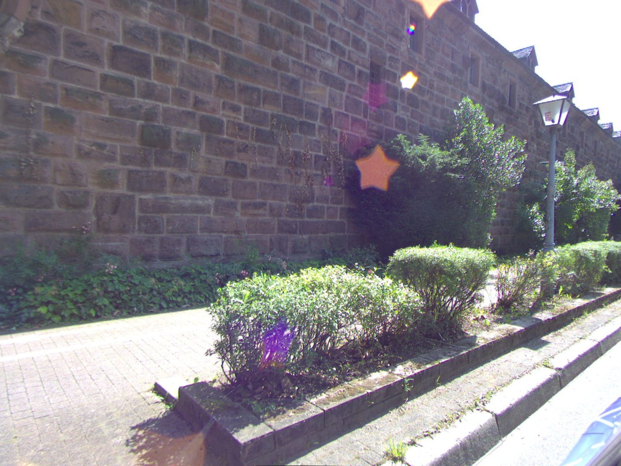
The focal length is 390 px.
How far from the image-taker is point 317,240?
988 cm

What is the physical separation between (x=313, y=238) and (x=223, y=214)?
8.70 feet

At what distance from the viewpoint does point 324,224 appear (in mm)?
10008

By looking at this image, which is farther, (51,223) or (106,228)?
(106,228)

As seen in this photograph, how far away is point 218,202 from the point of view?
7.93 meters

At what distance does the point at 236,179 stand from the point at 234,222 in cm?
89

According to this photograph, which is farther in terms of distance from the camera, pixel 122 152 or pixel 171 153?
pixel 171 153

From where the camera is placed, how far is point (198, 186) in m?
7.59

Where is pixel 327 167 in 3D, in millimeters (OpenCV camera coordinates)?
(442, -1624, 9940)

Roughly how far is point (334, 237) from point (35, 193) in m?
6.67

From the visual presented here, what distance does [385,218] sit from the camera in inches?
402

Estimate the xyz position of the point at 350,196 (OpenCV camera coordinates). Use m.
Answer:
(1.10, -0.97, 10.63)

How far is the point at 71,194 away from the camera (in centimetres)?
606

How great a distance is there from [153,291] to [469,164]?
10644 millimetres

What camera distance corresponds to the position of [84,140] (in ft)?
20.3

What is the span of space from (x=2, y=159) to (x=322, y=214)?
6.57 meters

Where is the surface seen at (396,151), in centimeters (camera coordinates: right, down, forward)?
(221, -203, 999)

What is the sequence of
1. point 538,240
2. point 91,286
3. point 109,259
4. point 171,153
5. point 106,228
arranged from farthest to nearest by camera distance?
point 538,240 → point 171,153 → point 106,228 → point 109,259 → point 91,286

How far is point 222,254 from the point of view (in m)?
8.03

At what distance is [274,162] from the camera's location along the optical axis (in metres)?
8.86

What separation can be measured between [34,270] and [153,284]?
1.57 m

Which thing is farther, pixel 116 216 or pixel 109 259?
pixel 116 216

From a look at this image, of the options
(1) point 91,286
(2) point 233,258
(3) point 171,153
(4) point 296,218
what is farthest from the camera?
(4) point 296,218
